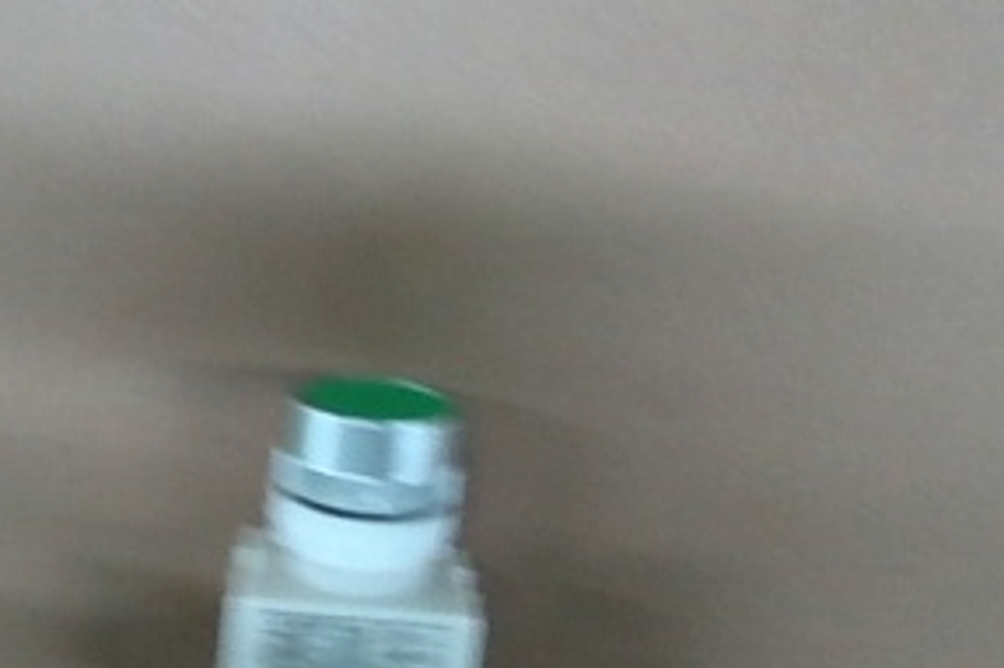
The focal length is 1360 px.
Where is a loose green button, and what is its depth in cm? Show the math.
Pixel: (351, 589)
Edges: (226, 586), (480, 609)
Span in the image = √((480 - 226)² + (609 - 586)²) = 255 px
Actual span ≈ 4.0 cm
Distance from the camera = focal length × actual span / span in the image = 1360 × 4.0 / 255 = 21.3 cm
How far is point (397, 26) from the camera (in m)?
0.217
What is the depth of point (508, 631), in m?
0.236
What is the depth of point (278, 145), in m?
0.219
